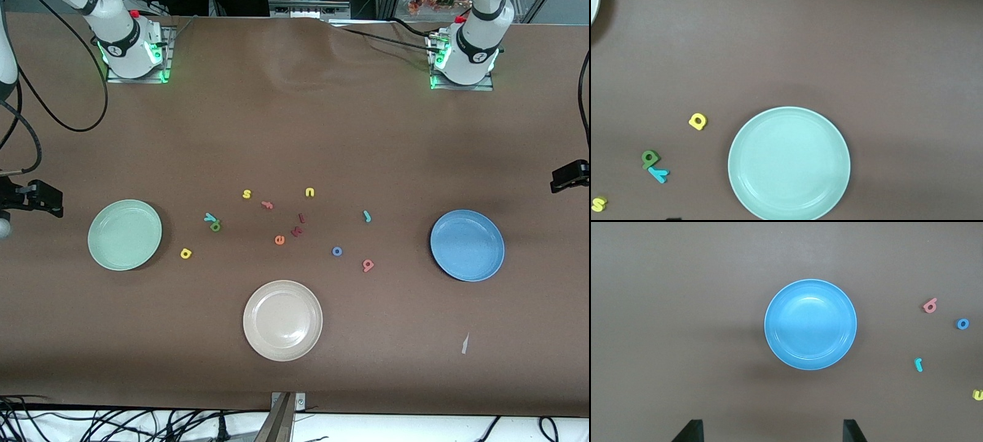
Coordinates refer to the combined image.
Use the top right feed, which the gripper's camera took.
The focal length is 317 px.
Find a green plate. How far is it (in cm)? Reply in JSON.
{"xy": [790, 166], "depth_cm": 53.5}
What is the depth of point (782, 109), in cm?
50.9
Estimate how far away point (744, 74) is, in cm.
52.1
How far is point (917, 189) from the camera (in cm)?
54.3
